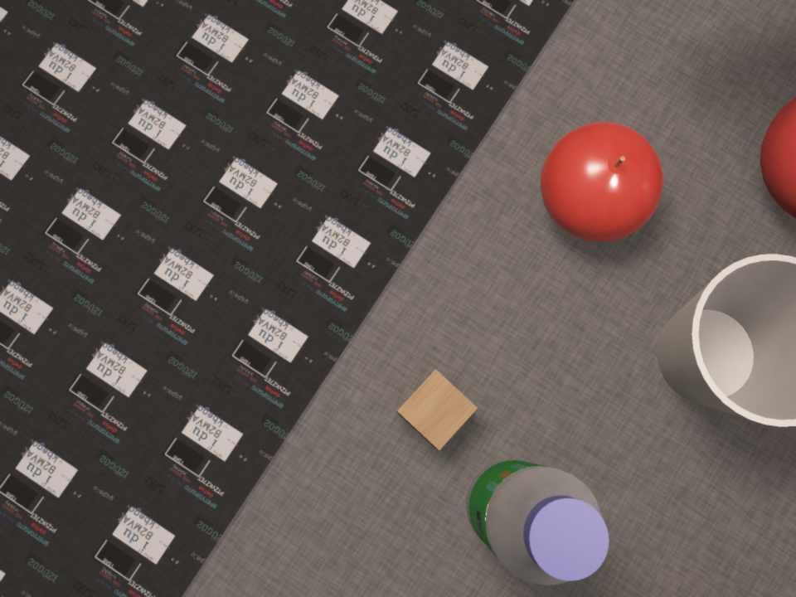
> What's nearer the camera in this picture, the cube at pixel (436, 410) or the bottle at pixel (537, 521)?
The bottle
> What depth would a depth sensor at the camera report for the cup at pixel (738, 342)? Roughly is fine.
45 centimetres
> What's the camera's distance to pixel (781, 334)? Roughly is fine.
42 centimetres
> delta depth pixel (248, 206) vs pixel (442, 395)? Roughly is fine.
79 centimetres
